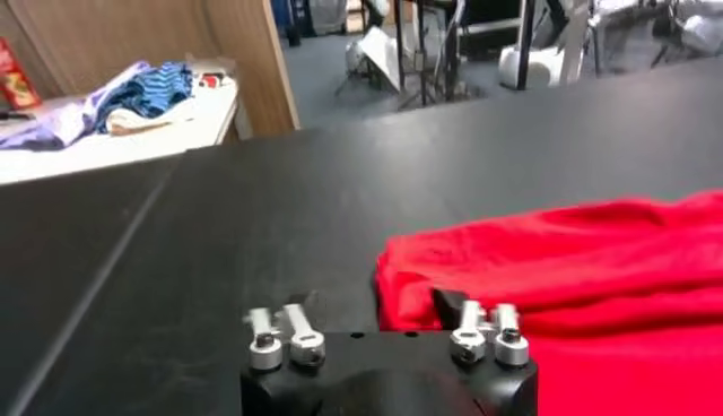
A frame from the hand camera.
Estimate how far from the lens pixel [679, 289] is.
10.3 inches
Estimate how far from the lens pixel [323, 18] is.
224.6 inches
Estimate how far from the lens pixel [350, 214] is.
15.4 inches
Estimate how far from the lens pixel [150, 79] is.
30.0 inches
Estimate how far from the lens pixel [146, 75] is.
30.7 inches
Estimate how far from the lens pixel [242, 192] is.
18.0 inches
